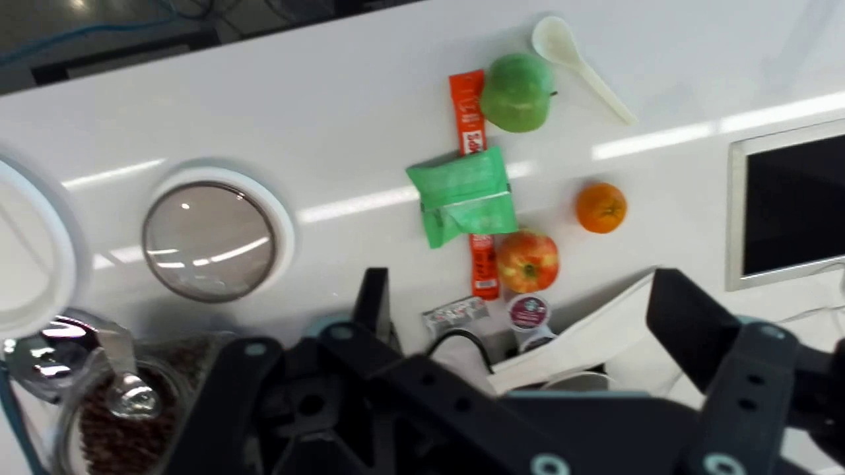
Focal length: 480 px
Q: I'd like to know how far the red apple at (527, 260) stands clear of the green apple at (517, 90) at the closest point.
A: 11 cm
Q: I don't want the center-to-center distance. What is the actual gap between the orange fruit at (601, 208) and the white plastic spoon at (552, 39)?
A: 7 cm
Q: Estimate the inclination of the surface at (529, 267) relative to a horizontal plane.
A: 6 degrees
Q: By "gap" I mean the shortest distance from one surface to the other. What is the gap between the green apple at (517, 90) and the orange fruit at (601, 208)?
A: 11 cm
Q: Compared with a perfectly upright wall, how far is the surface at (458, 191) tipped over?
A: 77 degrees
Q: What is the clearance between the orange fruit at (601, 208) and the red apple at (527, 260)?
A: 4 cm
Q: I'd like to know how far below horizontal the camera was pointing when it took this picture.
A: 68 degrees
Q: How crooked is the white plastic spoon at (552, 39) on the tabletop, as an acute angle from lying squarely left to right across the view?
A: 40 degrees
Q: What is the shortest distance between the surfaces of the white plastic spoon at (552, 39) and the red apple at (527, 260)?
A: 13 cm
